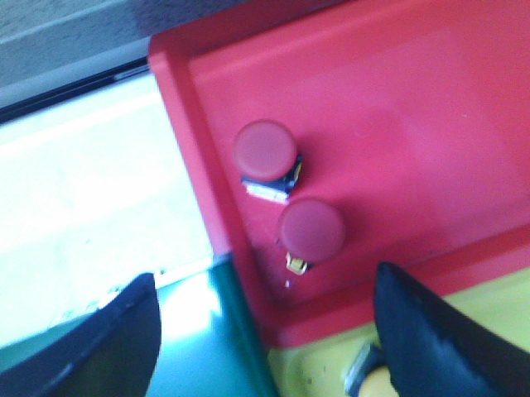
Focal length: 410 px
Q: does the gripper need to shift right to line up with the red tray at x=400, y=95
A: yes
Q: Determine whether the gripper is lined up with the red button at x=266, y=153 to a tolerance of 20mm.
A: yes
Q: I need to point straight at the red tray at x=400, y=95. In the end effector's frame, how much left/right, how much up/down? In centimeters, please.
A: It's 10.1cm right and 2.8cm up in the gripper's frame.
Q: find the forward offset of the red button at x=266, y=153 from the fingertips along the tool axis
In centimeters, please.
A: Still 13.1cm.
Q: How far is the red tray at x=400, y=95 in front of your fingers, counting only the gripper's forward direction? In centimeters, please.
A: It's 22.3cm.
